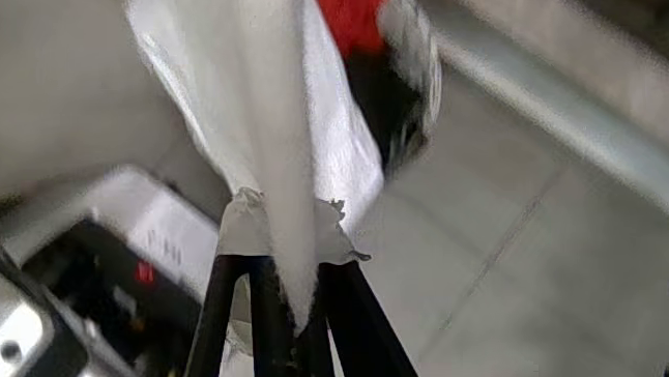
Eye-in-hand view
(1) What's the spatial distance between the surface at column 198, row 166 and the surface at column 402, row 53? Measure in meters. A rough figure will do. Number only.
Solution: 0.5
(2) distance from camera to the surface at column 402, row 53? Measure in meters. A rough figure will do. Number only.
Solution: 0.9
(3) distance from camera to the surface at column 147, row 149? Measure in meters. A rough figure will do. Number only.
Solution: 1.3
